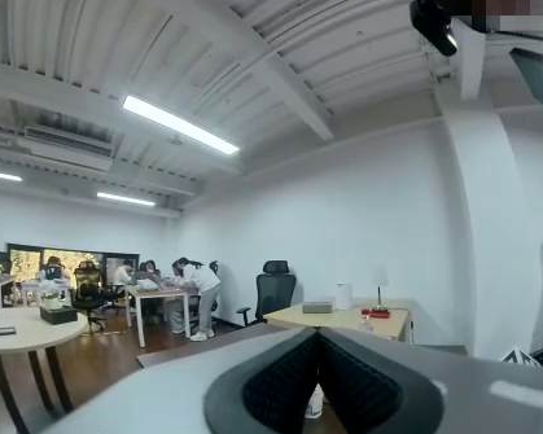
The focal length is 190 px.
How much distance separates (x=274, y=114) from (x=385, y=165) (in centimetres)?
144.6

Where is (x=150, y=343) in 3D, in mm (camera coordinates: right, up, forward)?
(-1643, -1569, 2151)

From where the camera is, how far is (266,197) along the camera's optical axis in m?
2.871

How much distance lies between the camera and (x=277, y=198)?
2.713 metres

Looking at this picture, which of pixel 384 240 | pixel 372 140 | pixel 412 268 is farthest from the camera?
pixel 372 140

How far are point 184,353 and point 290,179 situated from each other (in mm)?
2254

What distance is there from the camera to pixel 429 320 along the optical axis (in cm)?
125.5

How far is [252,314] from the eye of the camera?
9.047ft

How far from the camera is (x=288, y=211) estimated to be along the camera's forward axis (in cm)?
255.9

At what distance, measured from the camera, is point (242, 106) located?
2199 millimetres

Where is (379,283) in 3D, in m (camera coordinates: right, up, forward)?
(0.769, -0.484, 1.227)

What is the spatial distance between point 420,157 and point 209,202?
356.7 centimetres

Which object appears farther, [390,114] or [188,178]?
[188,178]

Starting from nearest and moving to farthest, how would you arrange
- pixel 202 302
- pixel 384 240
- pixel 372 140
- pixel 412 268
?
pixel 412 268 < pixel 384 240 < pixel 372 140 < pixel 202 302

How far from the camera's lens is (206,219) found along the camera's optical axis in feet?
12.763

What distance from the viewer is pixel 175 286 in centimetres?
283.1

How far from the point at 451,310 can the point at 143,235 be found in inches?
231.78

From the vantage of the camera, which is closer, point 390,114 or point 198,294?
point 390,114

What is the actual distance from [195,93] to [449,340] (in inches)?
140.26

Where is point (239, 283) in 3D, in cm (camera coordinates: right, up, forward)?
(-53.5, -103.3, 304.6)

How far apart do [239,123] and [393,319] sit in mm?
2696

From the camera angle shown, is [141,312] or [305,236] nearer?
[305,236]

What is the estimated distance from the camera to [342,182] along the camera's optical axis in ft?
6.872
